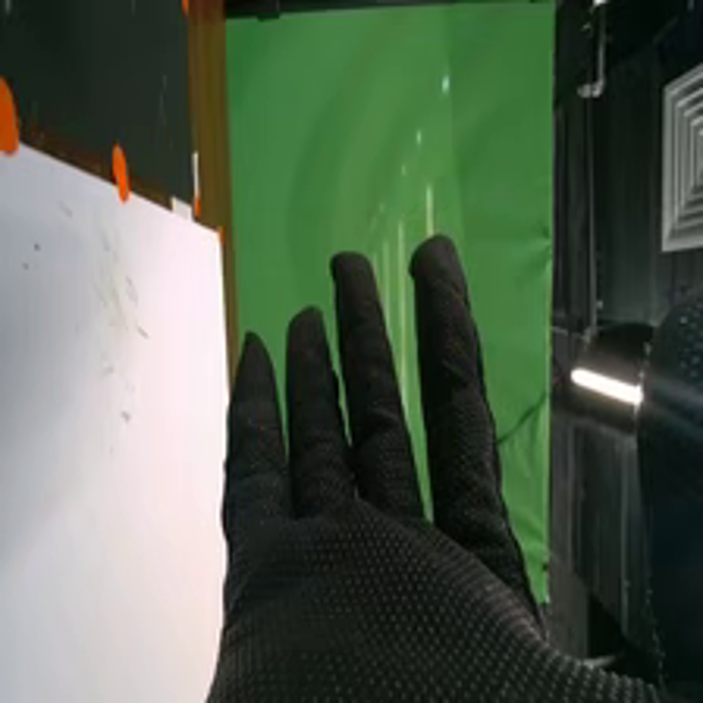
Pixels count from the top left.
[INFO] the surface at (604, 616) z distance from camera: 9.1 feet
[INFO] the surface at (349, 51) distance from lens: 4.2 feet
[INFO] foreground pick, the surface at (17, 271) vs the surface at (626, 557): the surface at (17, 271)
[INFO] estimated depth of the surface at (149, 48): 0.9 feet
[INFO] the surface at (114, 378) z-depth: 0.7 feet
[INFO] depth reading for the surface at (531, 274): 4.7 feet
